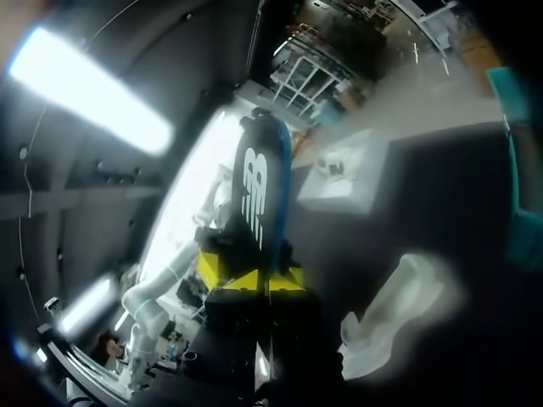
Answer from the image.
I want to know how far point [162, 163] is from the camera. Report lengths in m. Tell me briefly.
Maybe 4.14 m.

Which of these two is further from the camera: point [384, 75], point [202, 295]? Tell me briefly.
Farther: point [202, 295]

Which is at a greater distance from the camera, point [324, 88] or point [157, 75]? Answer in a sentence.
Point [324, 88] lies farther out.

Depth to point [187, 326], please. Report lengths in m. Tell me briefly.
About 4.02 m from the camera.

Compute the norm of the vector from point [157, 75] to point [324, 88]. Report lengths in m. Tell me briefly.
Best guess: 3.24 m.

